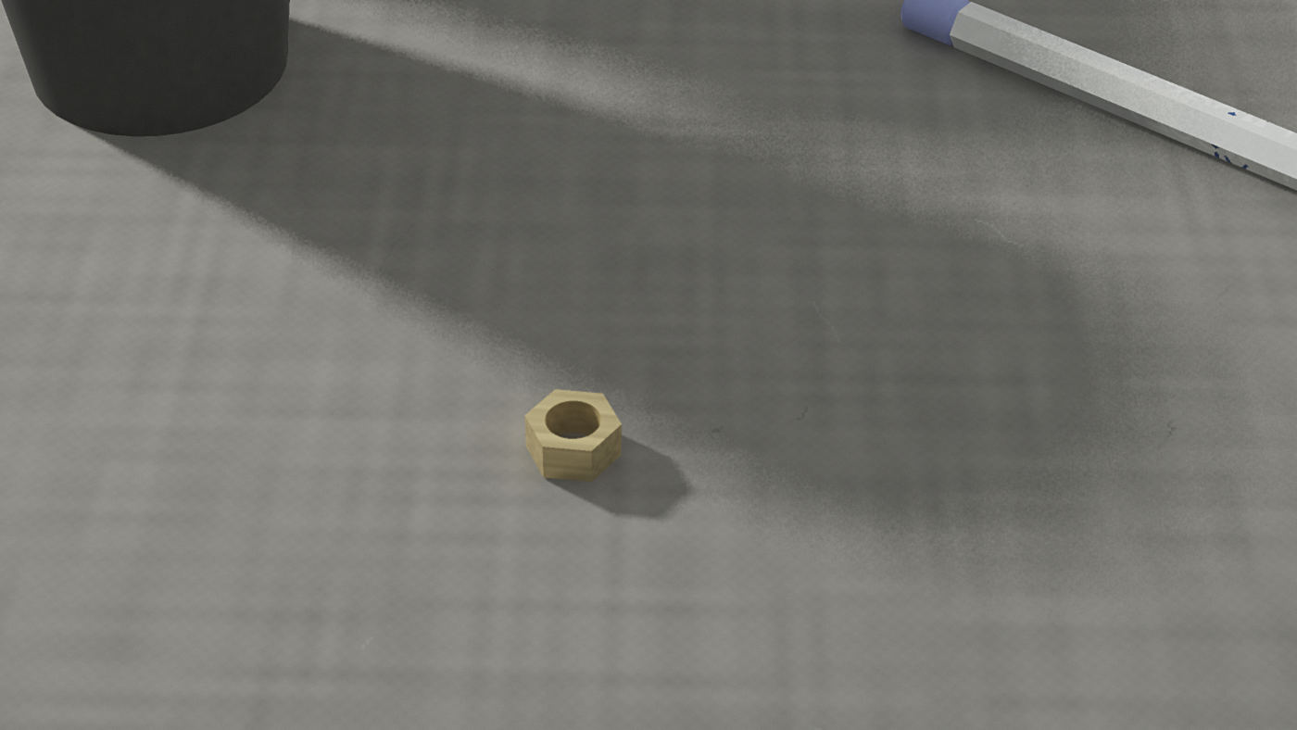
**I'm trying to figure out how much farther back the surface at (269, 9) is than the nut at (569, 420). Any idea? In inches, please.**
2

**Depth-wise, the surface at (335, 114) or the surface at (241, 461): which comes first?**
surface at (241, 461)

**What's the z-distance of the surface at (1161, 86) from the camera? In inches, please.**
16

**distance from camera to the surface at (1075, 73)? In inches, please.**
16

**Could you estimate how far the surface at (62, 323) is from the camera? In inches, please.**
14

